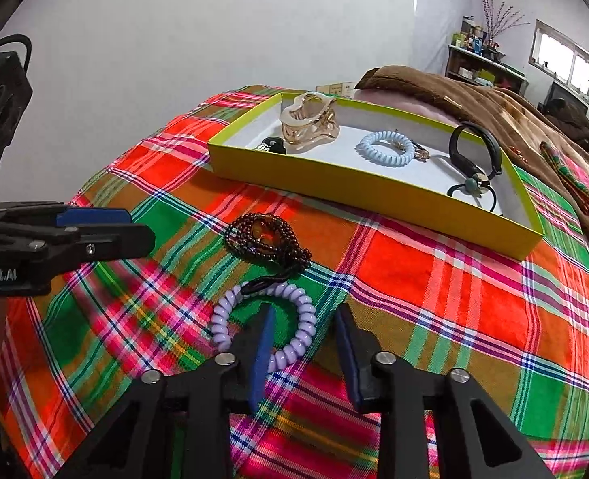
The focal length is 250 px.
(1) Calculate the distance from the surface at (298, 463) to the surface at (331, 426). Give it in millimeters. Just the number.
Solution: 23
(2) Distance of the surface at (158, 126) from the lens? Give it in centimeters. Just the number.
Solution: 74.7
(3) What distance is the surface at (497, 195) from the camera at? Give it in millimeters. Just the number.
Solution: 189
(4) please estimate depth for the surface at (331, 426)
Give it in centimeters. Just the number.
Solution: 8.6
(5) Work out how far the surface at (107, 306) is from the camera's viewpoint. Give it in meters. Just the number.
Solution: 0.125
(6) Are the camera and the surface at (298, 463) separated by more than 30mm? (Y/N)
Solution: Y
